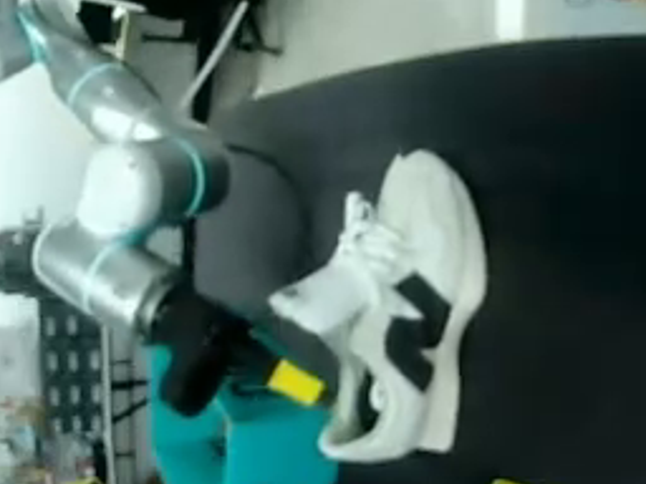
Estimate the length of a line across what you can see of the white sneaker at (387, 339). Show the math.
Physical size ≈ 23.0 cm
Opposite edges: (364, 199), (407, 452)
Apparent size = √((407 − 364)² + (452 − 199)²) = 257 px
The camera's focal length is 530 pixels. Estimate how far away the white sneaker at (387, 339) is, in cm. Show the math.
Distance from the camera = focal length × physical size / apparent size = 530 × 23.0 / 257 = 47.4 cm
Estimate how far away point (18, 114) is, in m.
2.746
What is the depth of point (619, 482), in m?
0.326
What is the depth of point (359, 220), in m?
0.453
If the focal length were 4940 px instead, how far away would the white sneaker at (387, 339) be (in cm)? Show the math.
Distance from the camera = focal length × physical size / apparent size = 4940 × 23.0 / 257 = 442.1 cm
